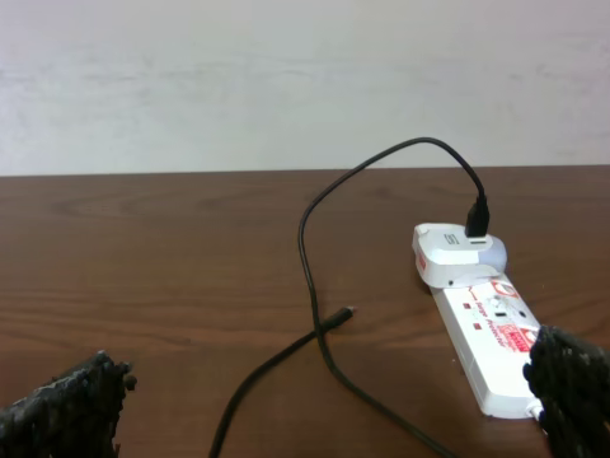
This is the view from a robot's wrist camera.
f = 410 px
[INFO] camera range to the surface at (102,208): 52.4 cm
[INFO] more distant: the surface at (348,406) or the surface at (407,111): the surface at (407,111)
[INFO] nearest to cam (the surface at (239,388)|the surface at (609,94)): the surface at (239,388)
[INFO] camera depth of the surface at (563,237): 44.1 cm
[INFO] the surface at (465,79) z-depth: 54.2 cm
